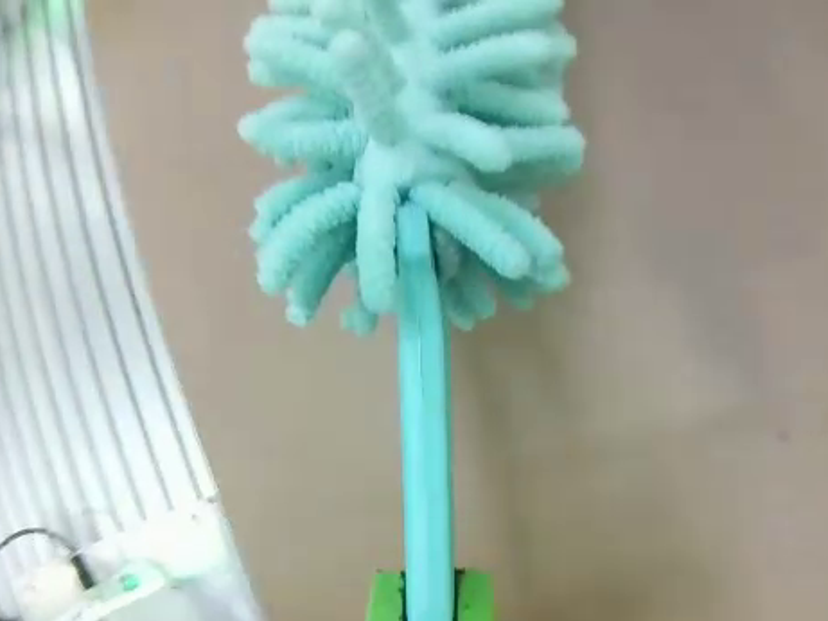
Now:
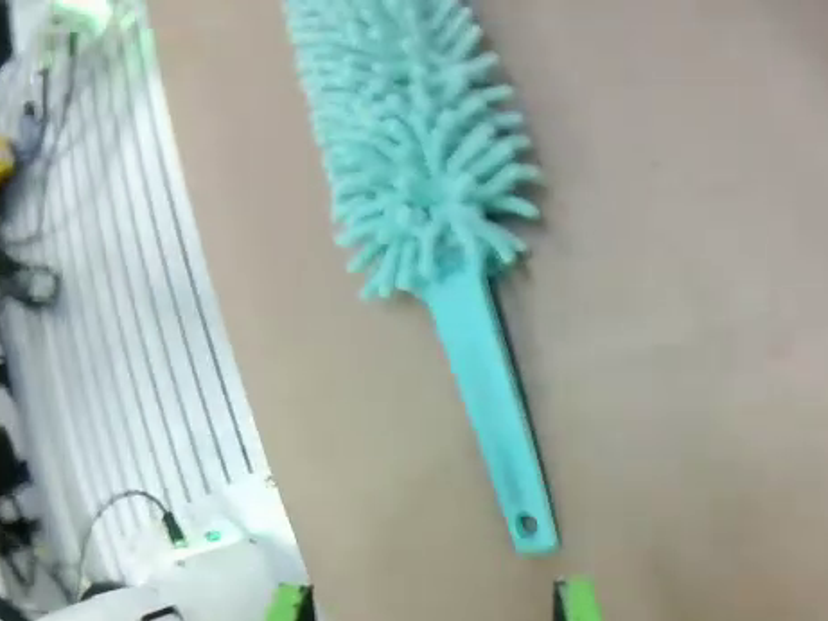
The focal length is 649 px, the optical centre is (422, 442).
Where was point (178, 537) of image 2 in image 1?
[90, 583]
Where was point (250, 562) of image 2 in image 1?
[178, 616]
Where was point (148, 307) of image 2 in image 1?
[45, 311]
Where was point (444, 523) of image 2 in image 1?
hidden
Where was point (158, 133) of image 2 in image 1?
[63, 109]
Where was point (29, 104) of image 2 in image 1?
out of view
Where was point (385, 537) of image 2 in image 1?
hidden
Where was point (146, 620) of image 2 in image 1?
out of view
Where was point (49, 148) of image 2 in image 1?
out of view
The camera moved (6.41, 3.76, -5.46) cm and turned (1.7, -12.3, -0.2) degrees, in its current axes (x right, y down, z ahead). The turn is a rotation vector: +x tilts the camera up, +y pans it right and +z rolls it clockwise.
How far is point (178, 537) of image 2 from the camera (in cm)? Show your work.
In image 1: (90, 583)
Lens distortion: too large to triangulate
Estimated depth ≈ 58.5 cm
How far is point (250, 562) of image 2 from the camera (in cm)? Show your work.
In image 1: (178, 616)
Lens distortion: too large to triangulate
Estimated depth ≈ 54.0 cm
